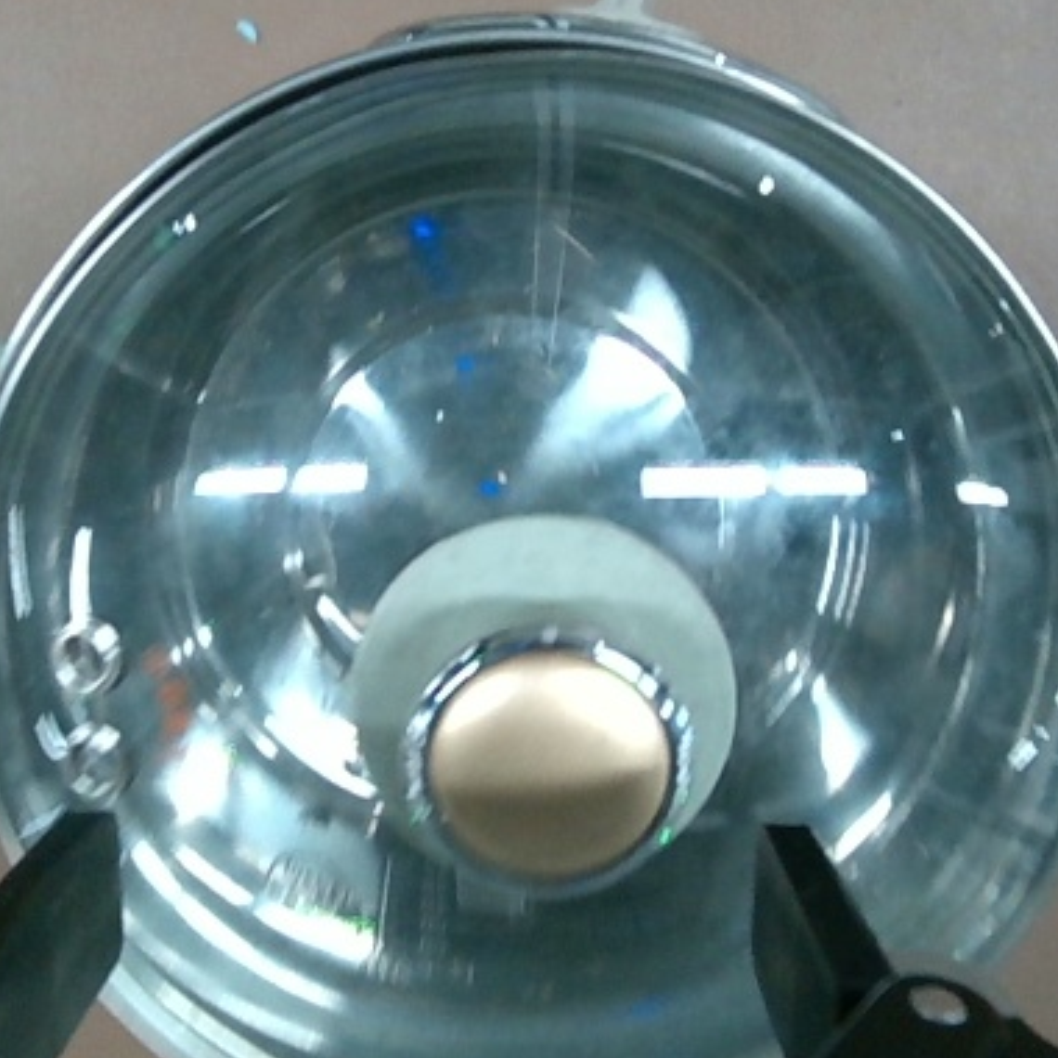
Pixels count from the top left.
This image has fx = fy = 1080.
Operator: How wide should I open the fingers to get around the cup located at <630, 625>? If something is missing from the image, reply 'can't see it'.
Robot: can't see it
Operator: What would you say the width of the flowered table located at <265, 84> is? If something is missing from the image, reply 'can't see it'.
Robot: can't see it
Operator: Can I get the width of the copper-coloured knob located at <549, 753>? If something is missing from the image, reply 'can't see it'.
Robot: Something like 0.04 meters.
